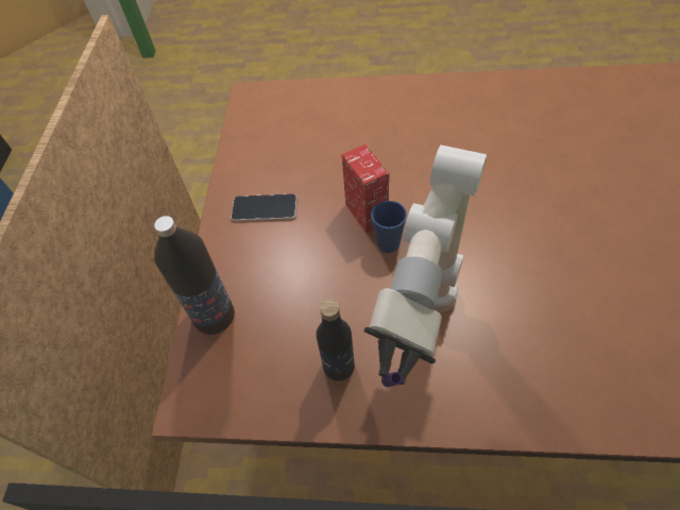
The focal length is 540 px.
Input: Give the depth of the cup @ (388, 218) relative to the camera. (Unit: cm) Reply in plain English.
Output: Looks like 114.0 cm.
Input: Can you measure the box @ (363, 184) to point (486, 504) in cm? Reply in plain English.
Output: Around 122.4 cm, point to point.
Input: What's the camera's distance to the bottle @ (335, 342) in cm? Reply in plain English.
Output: Its depth is about 87.5 cm.
